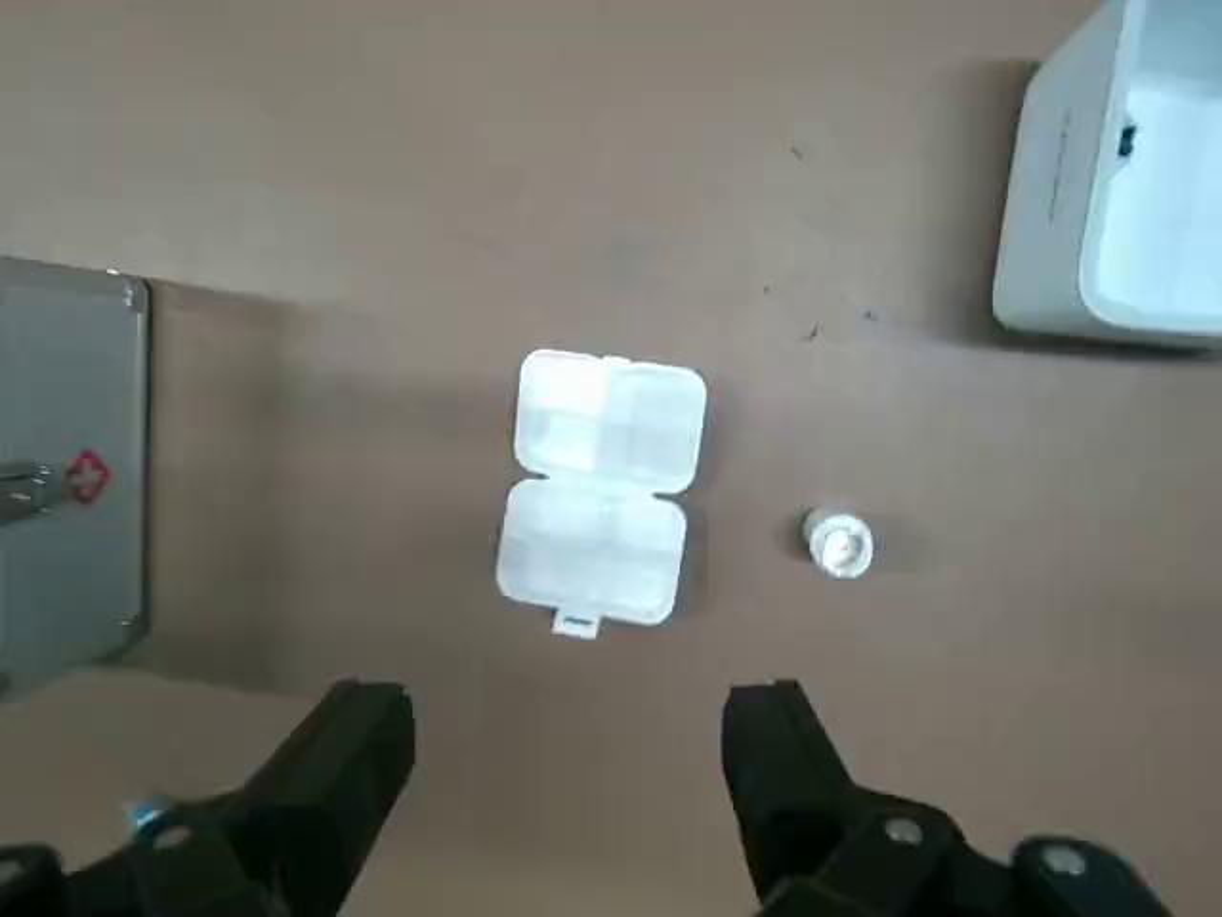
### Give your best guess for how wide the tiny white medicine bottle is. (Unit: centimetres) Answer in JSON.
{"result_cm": 3.8}

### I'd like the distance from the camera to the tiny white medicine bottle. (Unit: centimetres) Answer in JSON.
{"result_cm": 40.4}

